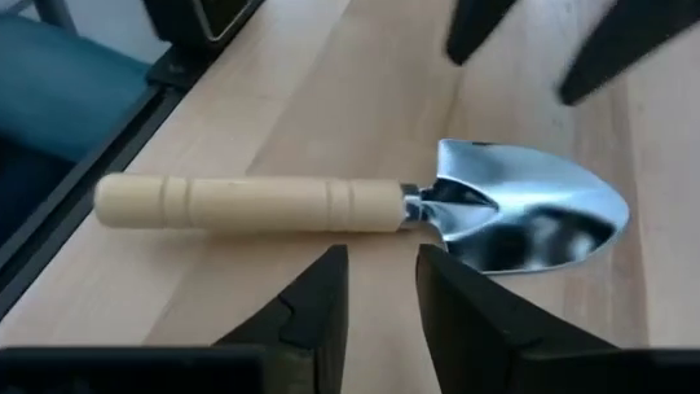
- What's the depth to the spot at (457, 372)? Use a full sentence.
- Relative to the camera, the spot at (457, 372) sits at a depth of 79 millimetres.
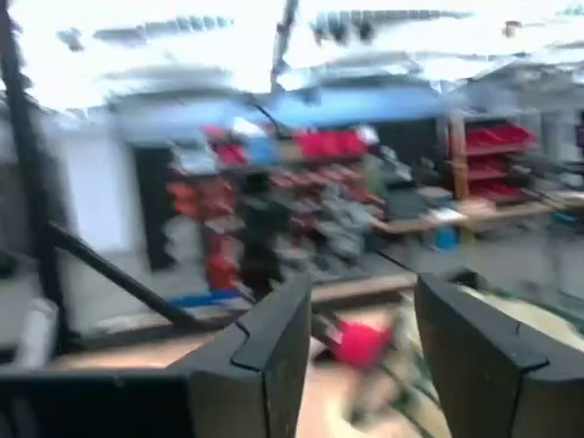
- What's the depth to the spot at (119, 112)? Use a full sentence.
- Relative to the camera, the spot at (119, 112) sits at a depth of 3755 millimetres.
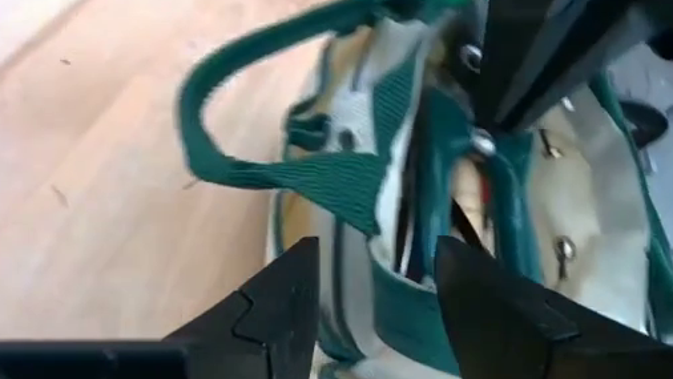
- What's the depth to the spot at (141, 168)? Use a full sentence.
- Relative to the camera, the spot at (141, 168) sits at a depth of 228 millimetres.
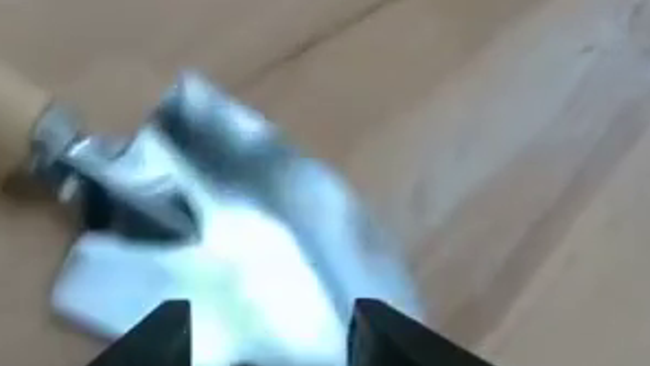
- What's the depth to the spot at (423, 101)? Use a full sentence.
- Relative to the camera, the spot at (423, 101) sits at a depth of 181 millimetres.
